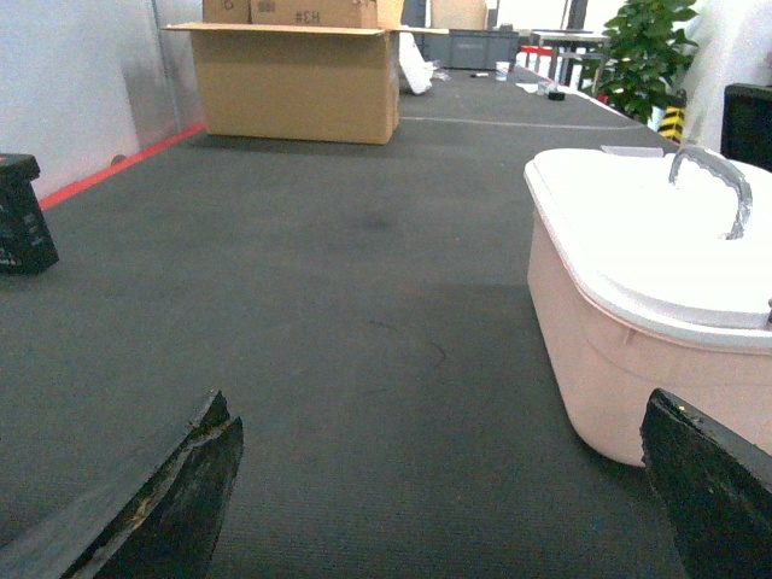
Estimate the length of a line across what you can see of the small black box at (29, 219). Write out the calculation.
Physical size ≈ 13.8 cm
Edge pixels: (29, 156), (29, 273)
Size in the image = 273 - 156 = 117 px
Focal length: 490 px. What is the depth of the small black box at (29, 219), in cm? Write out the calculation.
Distance = focal length * physical size / size in the image = 490 * 13.8 / 117 = 57.8 cm
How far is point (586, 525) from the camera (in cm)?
31.9
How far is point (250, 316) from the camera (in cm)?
51.8
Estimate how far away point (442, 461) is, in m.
0.360
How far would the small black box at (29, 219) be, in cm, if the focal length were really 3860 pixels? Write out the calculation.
Distance = focal length * physical size / size in the image = 3860 * 13.8 / 117 = 455.3 cm
